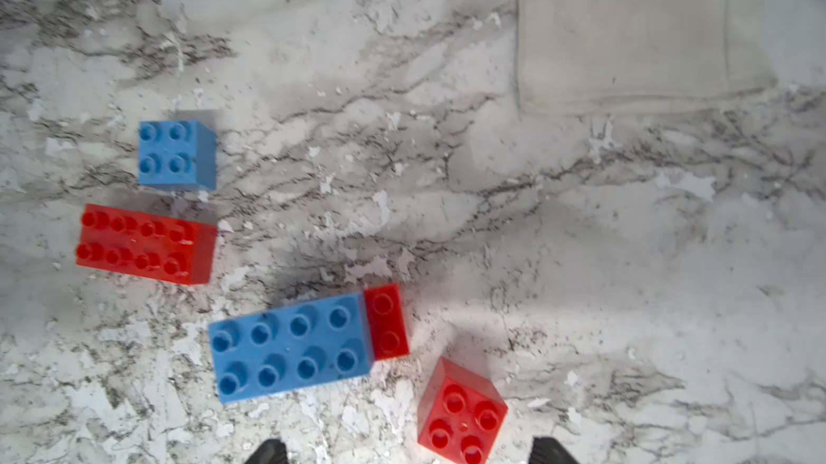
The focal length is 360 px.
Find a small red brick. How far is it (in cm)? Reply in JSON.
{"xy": [459, 414], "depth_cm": 15.7}
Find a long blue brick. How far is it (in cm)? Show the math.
Pixel: (291, 346)
Opposite edges: (214, 364), (369, 331)
Span in pixels = sqrt((369 - 214)^2 + (364 - 331)^2) = 158 px
Physical span ≈ 6.5 cm
Depth = focal length * physical span / span in pixels = 360 * 6.5 / 158 = 14.8 cm
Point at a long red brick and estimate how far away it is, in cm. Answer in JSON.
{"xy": [142, 245], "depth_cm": 19.0}
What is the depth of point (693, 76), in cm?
18.8
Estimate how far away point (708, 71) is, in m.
0.189
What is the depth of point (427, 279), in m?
0.201
